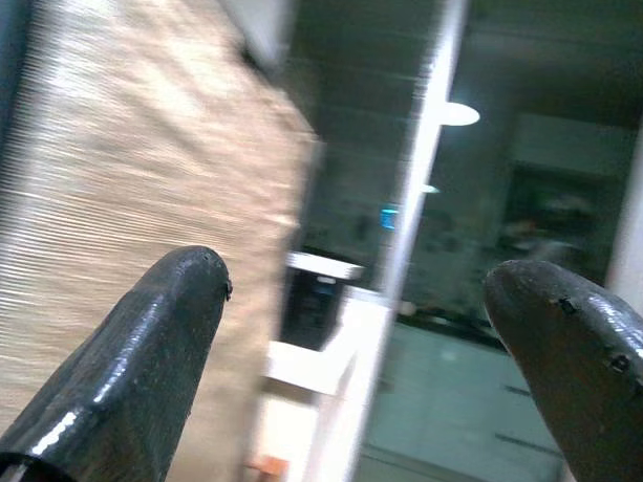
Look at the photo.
The spot at column 301, row 452 sits 0.86 m from the camera.
In this image, the depth of the spot at column 82, row 7 is roughly 0.22 m.
Taking depth into account, the spot at column 82, row 7 and the spot at column 554, row 279 are 0.26 m apart.
From the camera's viewpoint, the farther of the spot at column 211, row 192 and the spot at column 172, row 352 is the spot at column 211, row 192.
